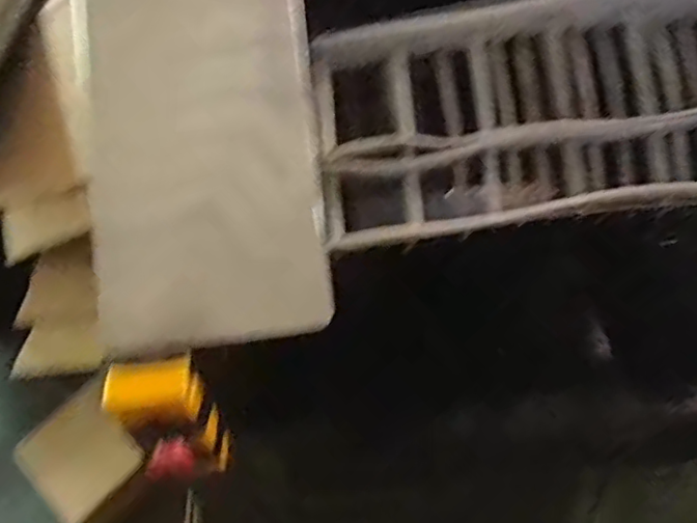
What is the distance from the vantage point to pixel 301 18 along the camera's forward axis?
611 mm

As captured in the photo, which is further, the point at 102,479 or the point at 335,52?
the point at 102,479

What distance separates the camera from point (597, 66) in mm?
692

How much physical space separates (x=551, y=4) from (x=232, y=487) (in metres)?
0.67

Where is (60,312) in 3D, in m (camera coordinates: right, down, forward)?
(-0.645, 0.115, 1.469)

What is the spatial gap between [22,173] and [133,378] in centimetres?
103.8

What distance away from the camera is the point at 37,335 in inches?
57.30

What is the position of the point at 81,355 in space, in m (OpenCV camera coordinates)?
(-0.602, 0.211, 1.476)

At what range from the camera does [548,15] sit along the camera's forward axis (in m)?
0.68

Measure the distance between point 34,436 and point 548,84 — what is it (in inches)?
51.25

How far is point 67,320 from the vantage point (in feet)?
4.84

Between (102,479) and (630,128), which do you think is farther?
(102,479)

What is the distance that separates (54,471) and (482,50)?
127.2 centimetres

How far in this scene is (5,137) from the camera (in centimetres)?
139.2

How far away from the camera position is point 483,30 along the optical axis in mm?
676

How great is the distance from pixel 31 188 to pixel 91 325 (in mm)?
328

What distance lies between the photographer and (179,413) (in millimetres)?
550

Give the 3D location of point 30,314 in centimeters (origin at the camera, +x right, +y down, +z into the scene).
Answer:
(-71.1, 12.0, 146.7)

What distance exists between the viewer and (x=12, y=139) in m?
1.40

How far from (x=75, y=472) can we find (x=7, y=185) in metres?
0.64
